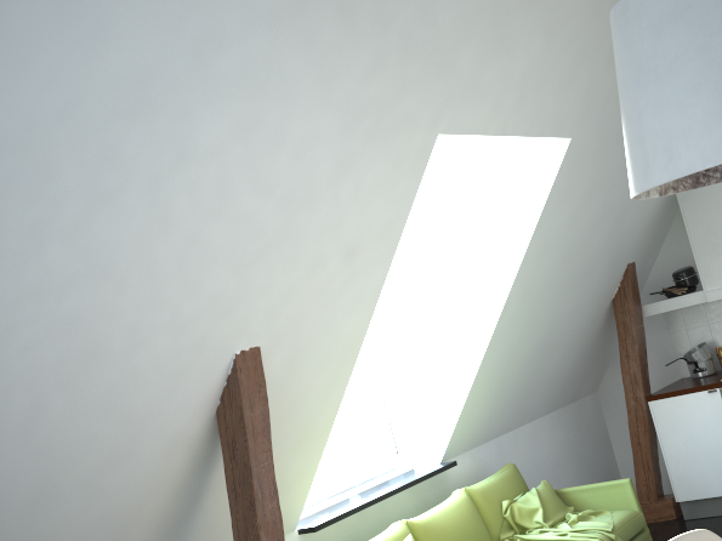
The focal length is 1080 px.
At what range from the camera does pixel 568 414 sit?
26.7 feet

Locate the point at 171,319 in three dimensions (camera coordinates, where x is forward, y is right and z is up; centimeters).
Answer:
(389, -68, -18)

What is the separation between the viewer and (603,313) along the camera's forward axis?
25.8 feet

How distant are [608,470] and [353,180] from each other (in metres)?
4.91

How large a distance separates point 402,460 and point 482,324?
1.01 m

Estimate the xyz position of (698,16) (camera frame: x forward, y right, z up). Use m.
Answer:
(2.64, 0.83, 0.63)

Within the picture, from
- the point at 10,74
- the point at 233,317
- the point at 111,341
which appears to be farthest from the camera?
the point at 233,317

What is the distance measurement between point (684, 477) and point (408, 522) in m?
2.72

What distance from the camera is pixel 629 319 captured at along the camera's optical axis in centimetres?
779

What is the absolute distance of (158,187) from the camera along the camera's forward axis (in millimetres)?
3514

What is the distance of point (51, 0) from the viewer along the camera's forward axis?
2862 millimetres

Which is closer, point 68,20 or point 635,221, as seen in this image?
point 68,20

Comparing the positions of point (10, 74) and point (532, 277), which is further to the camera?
point (532, 277)

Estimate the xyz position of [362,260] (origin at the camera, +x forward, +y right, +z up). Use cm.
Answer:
(476, 1, 5)

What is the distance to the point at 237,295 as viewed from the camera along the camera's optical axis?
4.14 meters

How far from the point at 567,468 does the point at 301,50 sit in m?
5.02

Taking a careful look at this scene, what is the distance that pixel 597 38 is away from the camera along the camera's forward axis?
5625 millimetres

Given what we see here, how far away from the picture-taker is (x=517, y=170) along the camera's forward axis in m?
6.15

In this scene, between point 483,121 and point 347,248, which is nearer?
point 347,248

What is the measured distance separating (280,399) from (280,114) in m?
1.45

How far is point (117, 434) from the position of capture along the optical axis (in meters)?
3.94

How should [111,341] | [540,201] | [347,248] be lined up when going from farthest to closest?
1. [540,201]
2. [347,248]
3. [111,341]

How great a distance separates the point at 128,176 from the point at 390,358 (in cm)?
361
